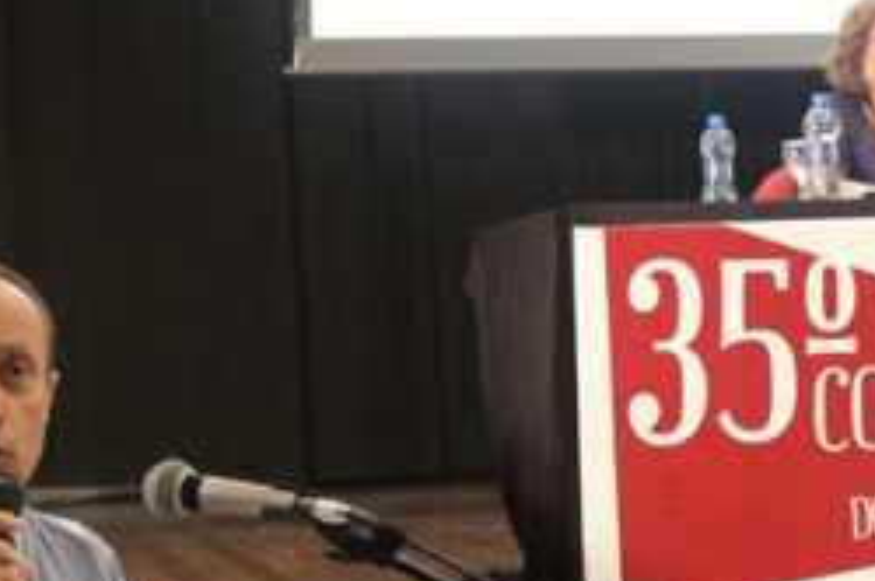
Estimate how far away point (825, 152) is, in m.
3.73
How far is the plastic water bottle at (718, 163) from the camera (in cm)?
372.5
